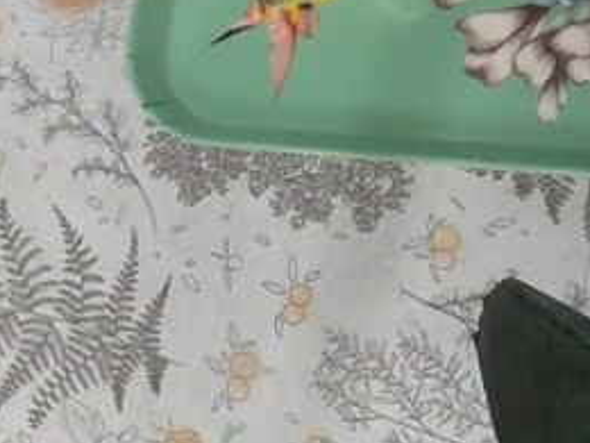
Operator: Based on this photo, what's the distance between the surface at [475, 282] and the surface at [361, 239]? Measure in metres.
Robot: 0.046 m
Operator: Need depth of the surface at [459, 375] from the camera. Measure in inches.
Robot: 14.6 in
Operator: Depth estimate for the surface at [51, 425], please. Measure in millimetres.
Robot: 427 mm
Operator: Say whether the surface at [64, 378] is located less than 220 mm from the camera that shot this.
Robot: no
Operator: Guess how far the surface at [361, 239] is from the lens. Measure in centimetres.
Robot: 38.9 cm
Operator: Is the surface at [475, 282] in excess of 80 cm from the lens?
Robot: no
